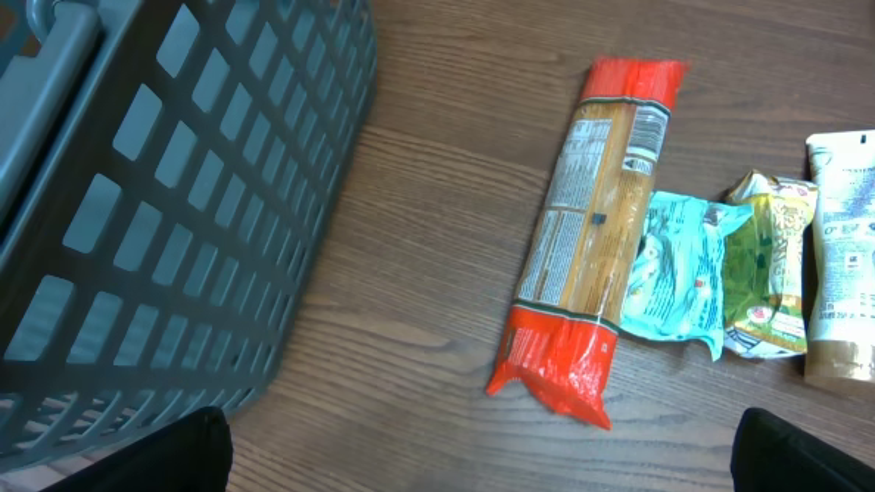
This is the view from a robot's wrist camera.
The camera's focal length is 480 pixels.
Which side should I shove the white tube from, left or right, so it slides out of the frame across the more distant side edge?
right
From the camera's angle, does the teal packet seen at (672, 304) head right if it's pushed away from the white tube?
no
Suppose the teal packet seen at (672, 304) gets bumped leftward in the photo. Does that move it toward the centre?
yes
